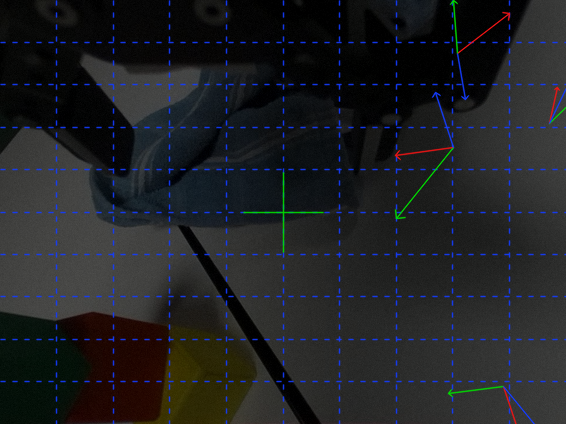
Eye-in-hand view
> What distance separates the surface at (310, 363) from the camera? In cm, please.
25.3 centimeters
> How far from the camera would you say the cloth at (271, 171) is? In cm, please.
28.4 centimeters
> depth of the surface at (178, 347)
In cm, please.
24.3 centimeters
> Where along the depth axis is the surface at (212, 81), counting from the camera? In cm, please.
31.0 centimeters
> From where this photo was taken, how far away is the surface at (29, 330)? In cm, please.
20.2 centimeters
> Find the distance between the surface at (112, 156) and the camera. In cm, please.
15.6 centimeters
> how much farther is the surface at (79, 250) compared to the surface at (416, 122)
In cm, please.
16.5 centimeters
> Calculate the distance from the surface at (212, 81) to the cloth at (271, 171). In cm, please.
8.2 centimeters
